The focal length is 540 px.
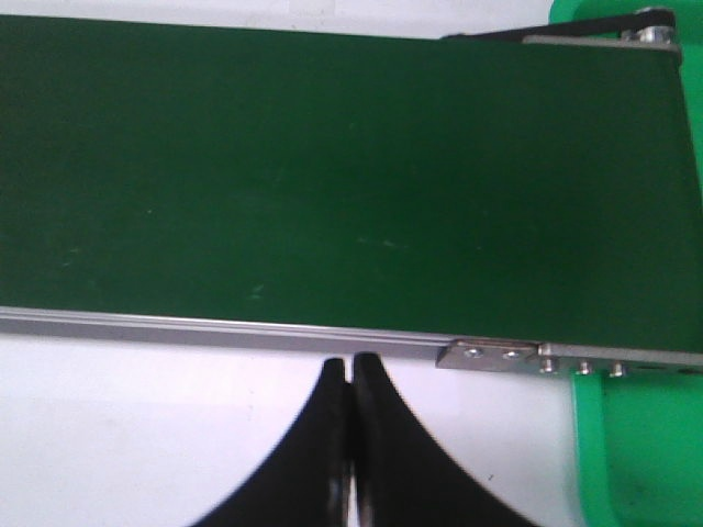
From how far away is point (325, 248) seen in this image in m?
0.23

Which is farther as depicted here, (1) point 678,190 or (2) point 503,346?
(1) point 678,190

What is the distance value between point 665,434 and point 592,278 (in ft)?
0.35

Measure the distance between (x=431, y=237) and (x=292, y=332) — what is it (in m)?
0.07

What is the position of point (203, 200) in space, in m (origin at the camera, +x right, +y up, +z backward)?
(-0.064, 0.023, -0.242)

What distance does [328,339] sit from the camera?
0.23m

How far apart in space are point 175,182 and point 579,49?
205 mm

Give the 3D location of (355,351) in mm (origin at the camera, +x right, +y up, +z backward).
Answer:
(4, -49, -261)

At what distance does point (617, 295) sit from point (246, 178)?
0.550 feet

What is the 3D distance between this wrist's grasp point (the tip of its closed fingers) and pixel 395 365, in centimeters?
17.6

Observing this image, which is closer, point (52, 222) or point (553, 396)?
point (52, 222)

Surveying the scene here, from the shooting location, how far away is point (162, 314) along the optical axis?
0.23 meters

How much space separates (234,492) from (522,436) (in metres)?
0.24

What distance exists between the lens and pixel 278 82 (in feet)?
0.86

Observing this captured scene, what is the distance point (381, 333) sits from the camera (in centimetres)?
22.4

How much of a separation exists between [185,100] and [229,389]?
14.7 cm

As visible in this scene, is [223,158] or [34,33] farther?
[34,33]

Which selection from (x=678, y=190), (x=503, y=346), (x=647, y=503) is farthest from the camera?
(x=647, y=503)

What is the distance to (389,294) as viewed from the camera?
0.23m

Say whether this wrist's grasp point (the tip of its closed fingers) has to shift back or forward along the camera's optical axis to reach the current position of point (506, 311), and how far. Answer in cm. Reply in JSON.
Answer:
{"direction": "forward", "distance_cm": 10.9}

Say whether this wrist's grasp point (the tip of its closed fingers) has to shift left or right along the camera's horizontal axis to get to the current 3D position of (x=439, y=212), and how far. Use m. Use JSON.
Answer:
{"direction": "right", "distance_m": 0.038}

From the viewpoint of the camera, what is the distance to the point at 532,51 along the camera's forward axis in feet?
0.88

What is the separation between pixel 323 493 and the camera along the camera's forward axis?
0.07 meters

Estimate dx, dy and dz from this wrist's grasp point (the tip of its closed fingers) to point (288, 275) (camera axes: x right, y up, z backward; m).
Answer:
(-0.028, 0.022, -0.114)

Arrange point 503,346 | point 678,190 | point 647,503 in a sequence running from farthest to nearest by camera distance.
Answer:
point 647,503 → point 678,190 → point 503,346

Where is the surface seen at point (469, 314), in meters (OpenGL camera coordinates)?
(0.051, -0.026, -0.225)

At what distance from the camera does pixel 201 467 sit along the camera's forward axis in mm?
271
